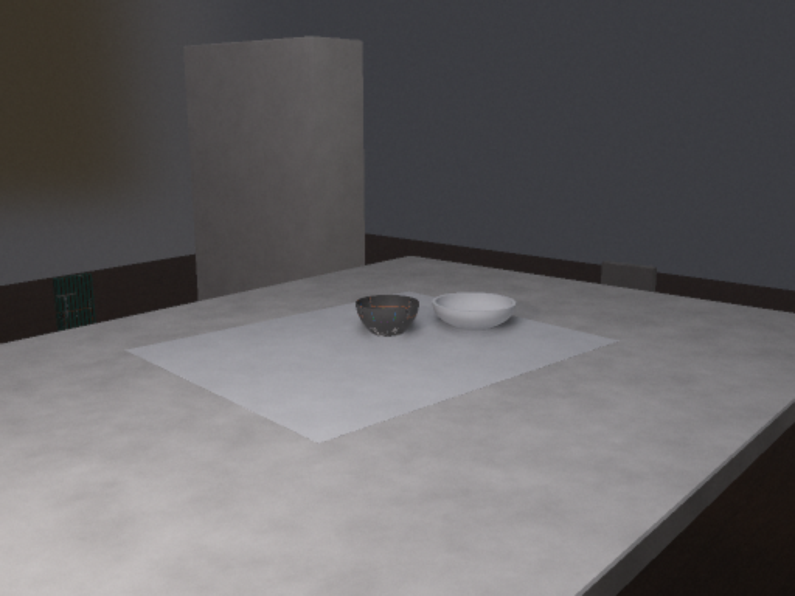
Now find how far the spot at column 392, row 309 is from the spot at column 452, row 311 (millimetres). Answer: 90mm
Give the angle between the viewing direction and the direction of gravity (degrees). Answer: 77°
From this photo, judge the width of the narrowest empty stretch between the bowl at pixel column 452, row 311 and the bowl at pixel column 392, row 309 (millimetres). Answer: 27mm
